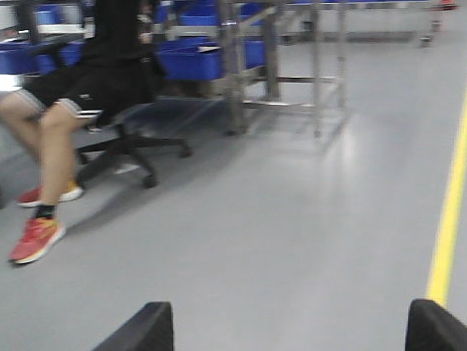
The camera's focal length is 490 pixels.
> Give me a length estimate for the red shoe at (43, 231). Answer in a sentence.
Tip to tip, the red shoe at (43, 231) measures about 0.22 m.
